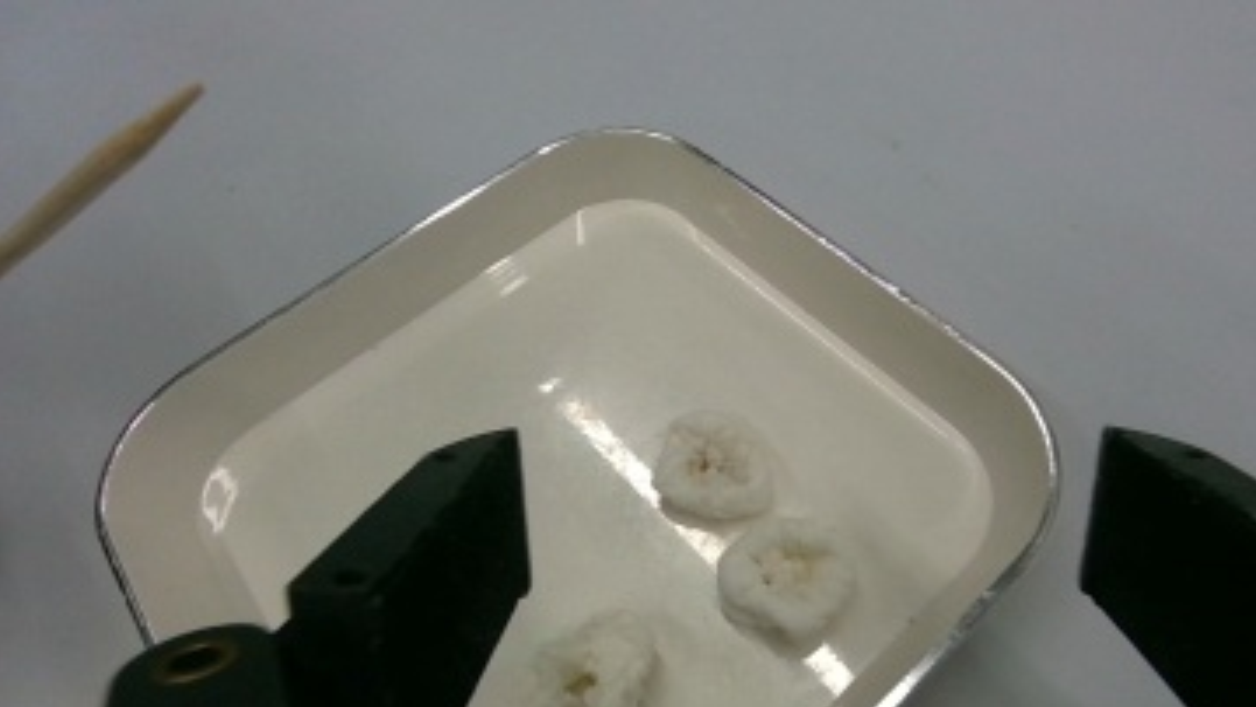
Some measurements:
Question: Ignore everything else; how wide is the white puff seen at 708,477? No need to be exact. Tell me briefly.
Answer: Maybe 23 mm.

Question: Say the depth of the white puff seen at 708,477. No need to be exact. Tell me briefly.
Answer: Maybe 150 mm.

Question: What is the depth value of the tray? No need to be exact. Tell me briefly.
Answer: Around 186 mm.

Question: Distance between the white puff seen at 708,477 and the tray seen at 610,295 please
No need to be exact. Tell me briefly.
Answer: 61 mm or so.

